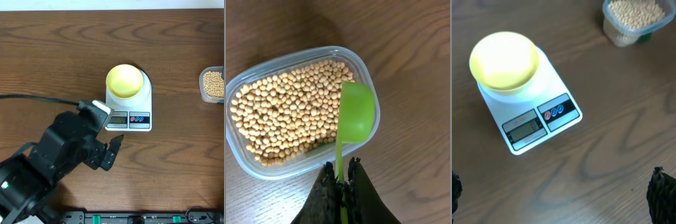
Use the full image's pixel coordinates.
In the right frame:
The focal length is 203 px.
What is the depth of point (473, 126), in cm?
38.1
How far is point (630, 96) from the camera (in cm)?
43.6
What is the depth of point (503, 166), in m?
0.359
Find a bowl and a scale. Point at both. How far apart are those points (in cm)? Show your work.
Bowl: pixel (503, 61), depth ≈ 39.0 cm
Scale: pixel (542, 118), depth ≈ 38.0 cm
Difference in the image plane ≈ 13.3 cm
Depth difference = 39.0 − 38.0 = 1.0 cm
Distance = √(difference in the image plane² + depth difference²) = √(13.3² + 1.0²) = 13.3 cm
